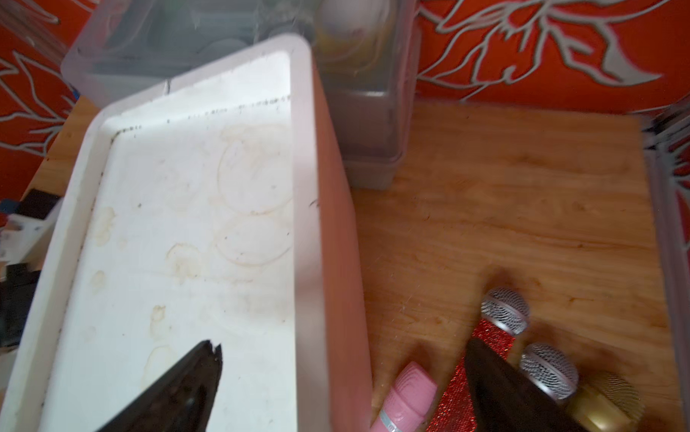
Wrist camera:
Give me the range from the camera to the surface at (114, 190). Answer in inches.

7.1 inches.

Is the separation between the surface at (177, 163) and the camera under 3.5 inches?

No.

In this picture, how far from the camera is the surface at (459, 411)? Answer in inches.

12.0 inches.

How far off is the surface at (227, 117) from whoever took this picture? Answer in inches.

7.0 inches.

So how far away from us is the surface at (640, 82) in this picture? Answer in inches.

14.5 inches.

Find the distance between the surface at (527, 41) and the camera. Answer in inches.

14.0 inches.

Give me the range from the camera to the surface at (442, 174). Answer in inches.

16.0 inches.

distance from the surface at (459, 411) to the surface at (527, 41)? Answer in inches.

18.0 inches.

